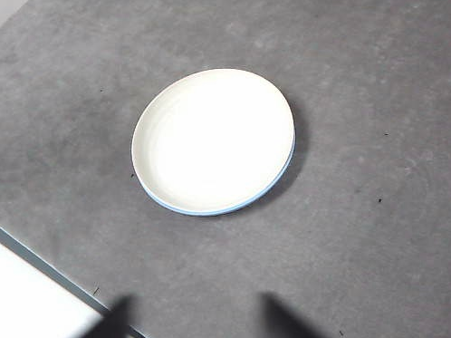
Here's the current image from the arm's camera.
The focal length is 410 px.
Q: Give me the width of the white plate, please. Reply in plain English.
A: Width-wise, the white plate comes in at 20.1 centimeters.
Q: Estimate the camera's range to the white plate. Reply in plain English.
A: The white plate lies at roughly 52.3 centimeters from the camera.
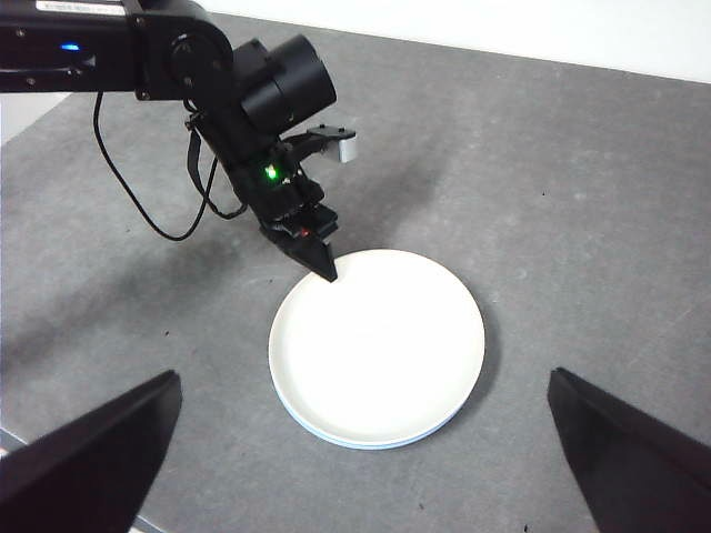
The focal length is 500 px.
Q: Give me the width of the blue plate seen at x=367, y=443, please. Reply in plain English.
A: Width-wise, the blue plate seen at x=367, y=443 comes in at 20.7 centimeters.
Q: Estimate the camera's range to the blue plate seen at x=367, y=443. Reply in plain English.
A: The blue plate seen at x=367, y=443 lies at roughly 42.5 centimeters from the camera.
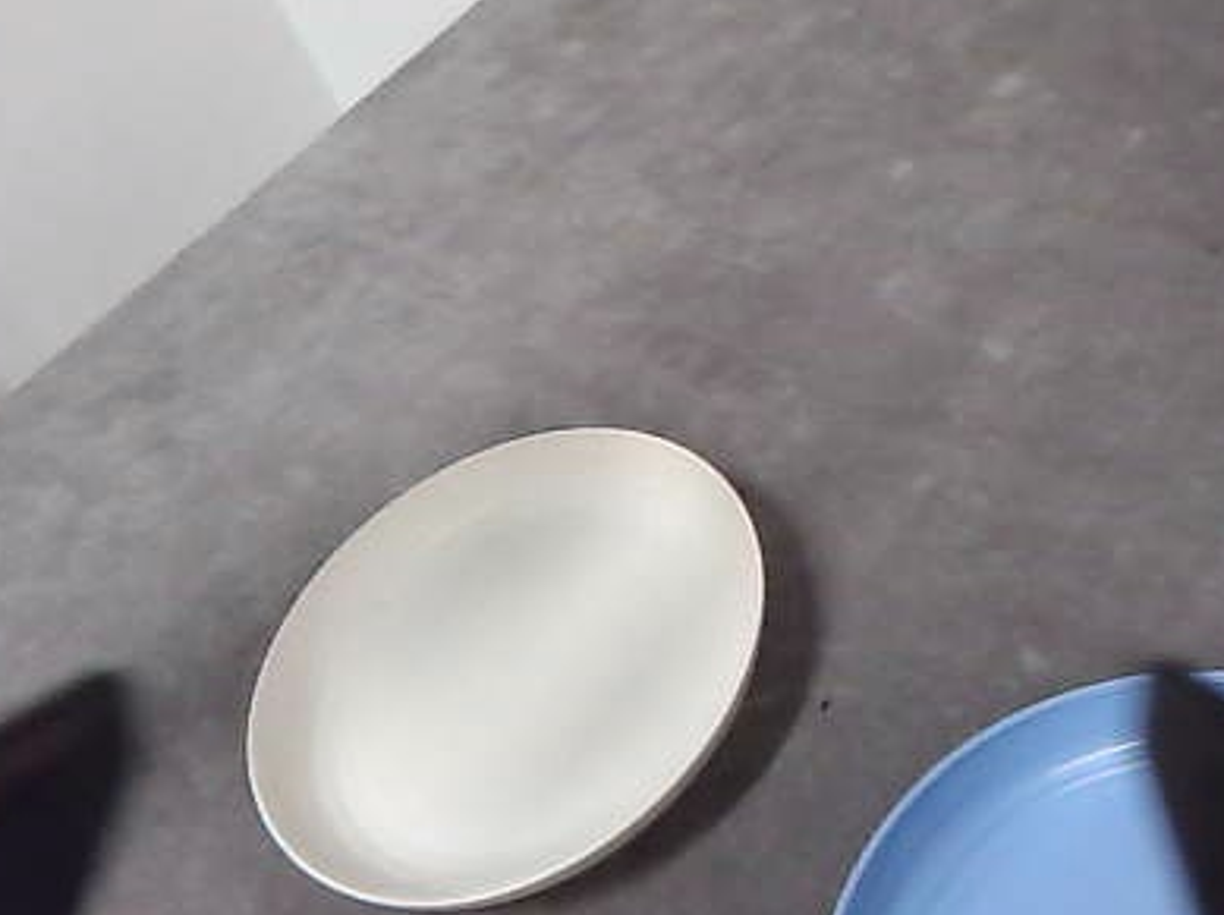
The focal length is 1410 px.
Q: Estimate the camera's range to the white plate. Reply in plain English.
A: The white plate lies at roughly 53.0 centimeters from the camera.
